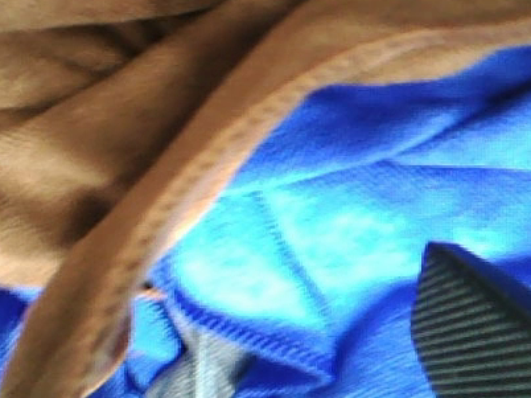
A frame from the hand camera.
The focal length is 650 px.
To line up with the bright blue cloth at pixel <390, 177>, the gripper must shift right.
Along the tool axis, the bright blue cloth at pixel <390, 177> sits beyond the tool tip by thirty-four millimetres.
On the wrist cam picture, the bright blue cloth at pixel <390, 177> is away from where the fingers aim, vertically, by six millimetres up.
